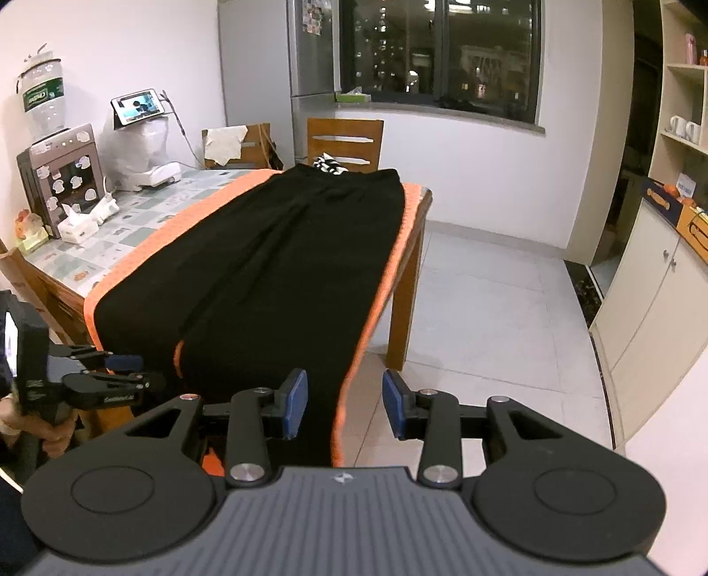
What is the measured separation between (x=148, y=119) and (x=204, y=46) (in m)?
0.910

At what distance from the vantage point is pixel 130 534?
1.30 inches

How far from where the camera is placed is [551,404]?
3.869 feet

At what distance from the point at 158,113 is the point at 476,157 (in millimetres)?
1902

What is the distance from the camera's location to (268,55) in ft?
4.733

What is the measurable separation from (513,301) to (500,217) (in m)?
0.745

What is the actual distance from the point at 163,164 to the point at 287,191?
64.2 cm

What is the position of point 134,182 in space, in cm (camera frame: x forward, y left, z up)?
(106.3, 85.2, 46.7)

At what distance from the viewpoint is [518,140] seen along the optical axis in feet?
5.798

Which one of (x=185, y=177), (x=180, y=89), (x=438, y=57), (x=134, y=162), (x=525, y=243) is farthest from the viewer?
(x=525, y=243)

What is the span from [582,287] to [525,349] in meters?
0.874

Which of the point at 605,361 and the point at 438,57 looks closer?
the point at 605,361

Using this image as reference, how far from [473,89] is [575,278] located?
146.5 centimetres

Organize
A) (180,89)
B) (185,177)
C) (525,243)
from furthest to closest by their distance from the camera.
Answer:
(525,243)
(180,89)
(185,177)

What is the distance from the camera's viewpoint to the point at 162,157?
104.0 cm

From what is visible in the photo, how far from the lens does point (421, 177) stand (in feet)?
7.184

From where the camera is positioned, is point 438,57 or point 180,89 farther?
point 438,57

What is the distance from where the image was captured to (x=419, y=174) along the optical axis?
85.93 inches

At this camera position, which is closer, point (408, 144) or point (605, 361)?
point (605, 361)

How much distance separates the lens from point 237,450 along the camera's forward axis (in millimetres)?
62

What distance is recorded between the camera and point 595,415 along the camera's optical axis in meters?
1.090

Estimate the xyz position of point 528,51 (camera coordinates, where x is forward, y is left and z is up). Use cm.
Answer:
(142.2, -117.8, 159.6)

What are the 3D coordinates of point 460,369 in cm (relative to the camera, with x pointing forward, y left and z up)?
(136.7, -50.3, -31.1)
